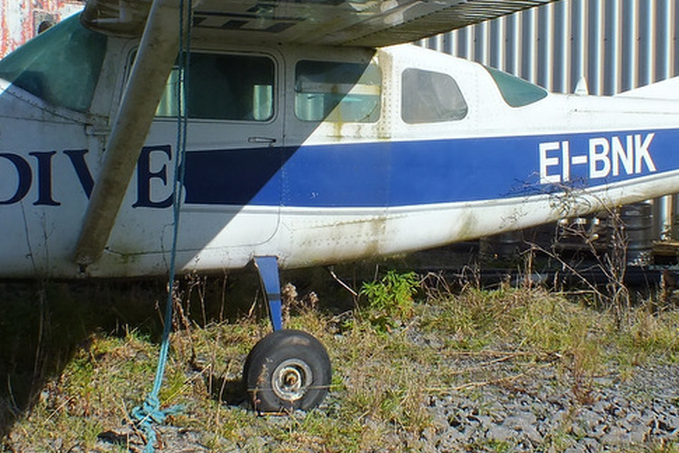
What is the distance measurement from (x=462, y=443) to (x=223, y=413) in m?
1.27

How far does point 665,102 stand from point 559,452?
11.0 ft

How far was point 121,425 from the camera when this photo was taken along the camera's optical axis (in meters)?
3.57

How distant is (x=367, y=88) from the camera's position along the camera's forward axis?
18.1ft

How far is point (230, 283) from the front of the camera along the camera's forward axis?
756cm

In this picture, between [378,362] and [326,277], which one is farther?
[326,277]

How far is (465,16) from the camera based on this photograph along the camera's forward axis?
15.8ft

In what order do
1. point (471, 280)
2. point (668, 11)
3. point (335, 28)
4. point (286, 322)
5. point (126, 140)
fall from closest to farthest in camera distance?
point (126, 140)
point (335, 28)
point (286, 322)
point (471, 280)
point (668, 11)

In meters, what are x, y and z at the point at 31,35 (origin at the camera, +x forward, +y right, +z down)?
(8.77, -3.00, -1.87)

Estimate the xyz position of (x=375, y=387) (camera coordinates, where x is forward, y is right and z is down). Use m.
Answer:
(4.96, 0.20, 0.87)

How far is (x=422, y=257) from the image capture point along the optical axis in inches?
349

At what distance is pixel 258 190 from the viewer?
5.28m

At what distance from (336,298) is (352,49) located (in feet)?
8.21

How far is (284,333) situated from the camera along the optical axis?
4.87 m

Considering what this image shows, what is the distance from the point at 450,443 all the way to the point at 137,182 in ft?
7.20

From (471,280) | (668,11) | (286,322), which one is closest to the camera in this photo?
(286,322)

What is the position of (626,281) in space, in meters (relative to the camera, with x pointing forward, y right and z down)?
(7.31, 2.34, 0.44)

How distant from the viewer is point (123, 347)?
231 inches

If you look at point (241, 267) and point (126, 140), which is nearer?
point (126, 140)

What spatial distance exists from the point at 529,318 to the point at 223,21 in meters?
2.97

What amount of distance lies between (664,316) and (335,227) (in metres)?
2.59

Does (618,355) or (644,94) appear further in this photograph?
(644,94)

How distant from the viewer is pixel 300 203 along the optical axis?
541 cm
